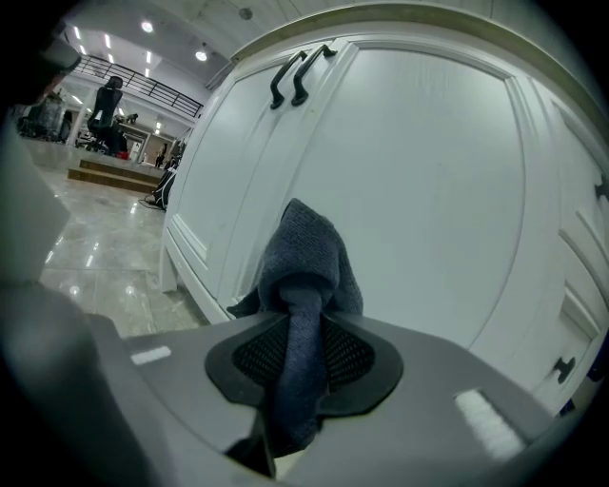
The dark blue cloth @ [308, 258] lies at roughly 10 centimeters from the camera.
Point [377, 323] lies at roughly 7 centimeters from the camera.
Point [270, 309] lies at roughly 10 centimeters from the camera.
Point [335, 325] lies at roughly 8 centimeters from the camera.
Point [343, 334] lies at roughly 7 centimeters from the camera.
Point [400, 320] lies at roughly 8 centimeters from the camera.
